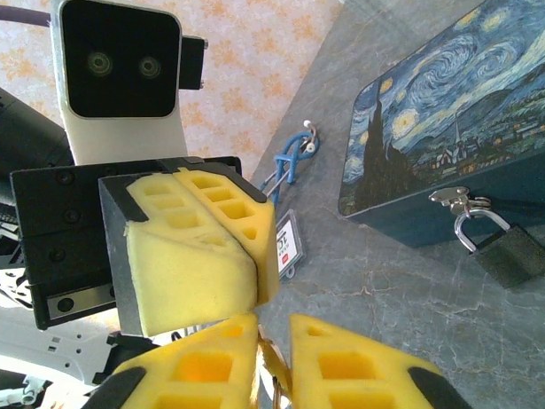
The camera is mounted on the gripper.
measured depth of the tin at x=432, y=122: 21.4 cm.
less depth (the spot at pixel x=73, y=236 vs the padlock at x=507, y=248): The spot at pixel x=73, y=236.
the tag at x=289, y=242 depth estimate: 44.2 cm.
